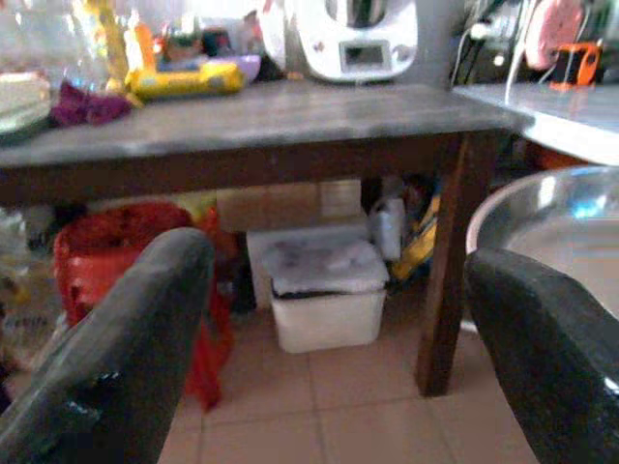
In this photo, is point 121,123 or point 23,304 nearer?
point 121,123

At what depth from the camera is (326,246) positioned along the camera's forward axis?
1.153m

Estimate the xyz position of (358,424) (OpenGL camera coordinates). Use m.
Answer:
(0.106, -0.470, -0.952)

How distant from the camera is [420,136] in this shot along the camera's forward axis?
64.6cm

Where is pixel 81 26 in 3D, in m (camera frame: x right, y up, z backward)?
(-0.597, 0.523, -1.012)

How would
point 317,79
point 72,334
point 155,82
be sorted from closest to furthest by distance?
point 72,334 < point 155,82 < point 317,79

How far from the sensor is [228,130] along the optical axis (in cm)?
61.2

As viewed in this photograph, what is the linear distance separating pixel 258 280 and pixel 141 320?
1.224 meters

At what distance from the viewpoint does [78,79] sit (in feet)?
3.455

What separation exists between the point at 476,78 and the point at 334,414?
98.6 cm

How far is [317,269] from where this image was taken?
3.485ft

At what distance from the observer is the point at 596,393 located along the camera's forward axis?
0.060 m

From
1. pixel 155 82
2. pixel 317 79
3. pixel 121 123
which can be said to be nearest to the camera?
pixel 121 123

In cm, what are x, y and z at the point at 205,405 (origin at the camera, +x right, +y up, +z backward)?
(-27.3, -44.1, -99.1)

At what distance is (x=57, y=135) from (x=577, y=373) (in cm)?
74.8

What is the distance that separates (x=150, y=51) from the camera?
95.1 cm

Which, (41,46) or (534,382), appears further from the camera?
(41,46)

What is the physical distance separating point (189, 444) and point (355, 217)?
76.4 centimetres

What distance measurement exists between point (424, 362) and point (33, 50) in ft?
4.286

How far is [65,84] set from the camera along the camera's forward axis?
28.14 inches

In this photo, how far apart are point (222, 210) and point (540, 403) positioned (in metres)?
1.139

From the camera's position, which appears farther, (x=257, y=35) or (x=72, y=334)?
(x=257, y=35)

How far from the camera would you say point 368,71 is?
930 millimetres
